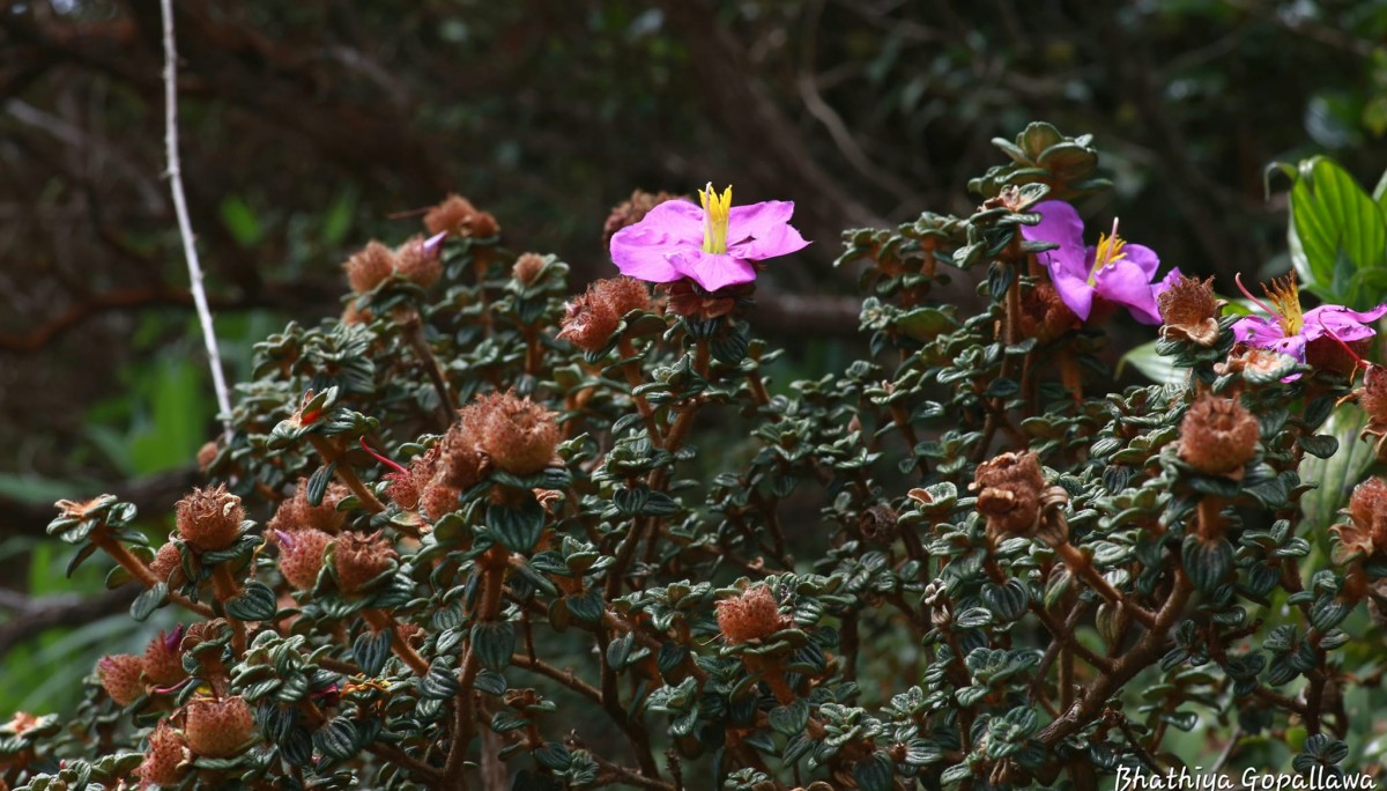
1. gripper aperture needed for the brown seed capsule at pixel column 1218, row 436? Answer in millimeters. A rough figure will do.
17
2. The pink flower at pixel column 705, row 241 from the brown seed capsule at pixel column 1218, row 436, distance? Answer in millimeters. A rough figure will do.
130
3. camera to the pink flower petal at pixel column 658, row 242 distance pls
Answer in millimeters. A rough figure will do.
454
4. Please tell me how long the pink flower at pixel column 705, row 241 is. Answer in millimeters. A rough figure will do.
42
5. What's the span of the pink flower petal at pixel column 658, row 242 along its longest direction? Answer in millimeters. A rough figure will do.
23
